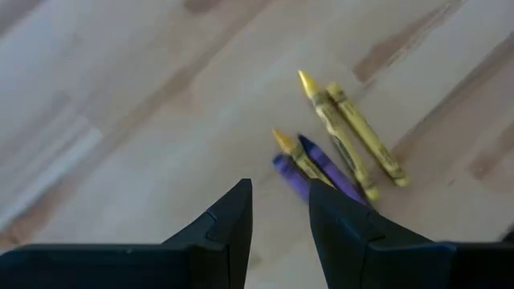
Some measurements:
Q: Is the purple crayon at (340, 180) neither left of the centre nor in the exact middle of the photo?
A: yes
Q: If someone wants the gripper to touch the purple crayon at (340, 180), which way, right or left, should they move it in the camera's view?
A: right
